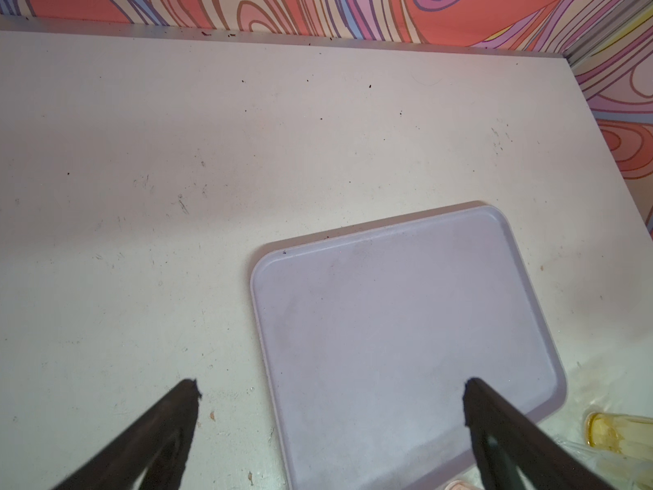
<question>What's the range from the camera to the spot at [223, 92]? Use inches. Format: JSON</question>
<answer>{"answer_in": 13.4}</answer>
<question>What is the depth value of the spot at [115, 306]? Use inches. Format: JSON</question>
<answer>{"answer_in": 10.2}</answer>
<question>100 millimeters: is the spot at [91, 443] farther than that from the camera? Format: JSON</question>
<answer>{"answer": true}</answer>
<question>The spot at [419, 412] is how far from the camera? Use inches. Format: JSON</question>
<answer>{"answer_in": 12.3}</answer>
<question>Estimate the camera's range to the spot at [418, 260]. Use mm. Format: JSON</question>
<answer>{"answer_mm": 359}</answer>
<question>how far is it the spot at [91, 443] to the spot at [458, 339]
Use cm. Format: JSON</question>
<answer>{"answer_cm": 38.6}</answer>
